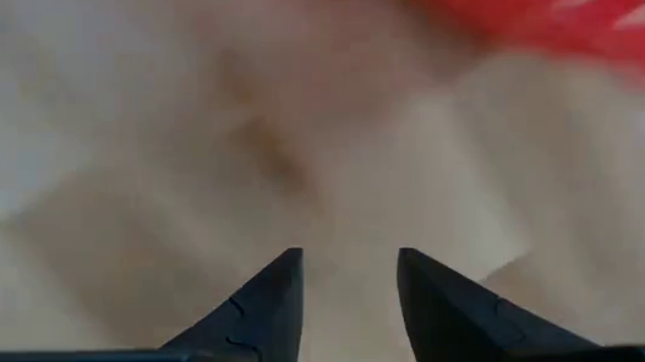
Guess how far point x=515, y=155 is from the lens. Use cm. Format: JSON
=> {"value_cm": 14.0}
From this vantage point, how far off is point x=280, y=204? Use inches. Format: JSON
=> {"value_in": 5.5}
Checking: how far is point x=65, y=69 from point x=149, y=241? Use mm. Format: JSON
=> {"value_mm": 62}
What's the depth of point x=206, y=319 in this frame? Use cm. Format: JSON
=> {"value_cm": 6.6}
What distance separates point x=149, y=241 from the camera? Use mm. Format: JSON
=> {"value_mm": 140}
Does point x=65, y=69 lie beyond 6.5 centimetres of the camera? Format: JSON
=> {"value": true}
